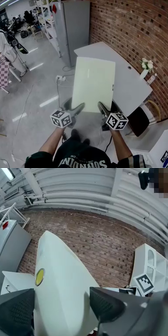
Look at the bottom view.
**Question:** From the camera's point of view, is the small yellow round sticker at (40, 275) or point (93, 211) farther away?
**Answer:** point (93, 211)

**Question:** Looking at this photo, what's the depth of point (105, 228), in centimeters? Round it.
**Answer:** 138

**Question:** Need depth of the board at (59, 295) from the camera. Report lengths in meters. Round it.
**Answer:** 0.06

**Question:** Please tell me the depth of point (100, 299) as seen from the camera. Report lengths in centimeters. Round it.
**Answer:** 7

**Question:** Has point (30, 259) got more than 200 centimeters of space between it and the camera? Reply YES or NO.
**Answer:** NO

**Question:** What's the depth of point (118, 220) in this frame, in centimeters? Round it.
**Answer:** 149

